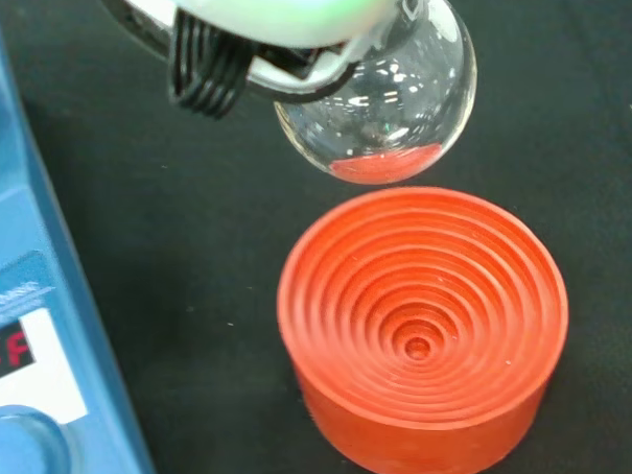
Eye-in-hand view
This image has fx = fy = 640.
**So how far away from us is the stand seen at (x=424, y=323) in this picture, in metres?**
I'd estimate 0.236 m.

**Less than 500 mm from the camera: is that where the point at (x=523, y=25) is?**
Yes.

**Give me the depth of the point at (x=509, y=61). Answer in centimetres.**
The camera is 34.7 cm from the point at (x=509, y=61).

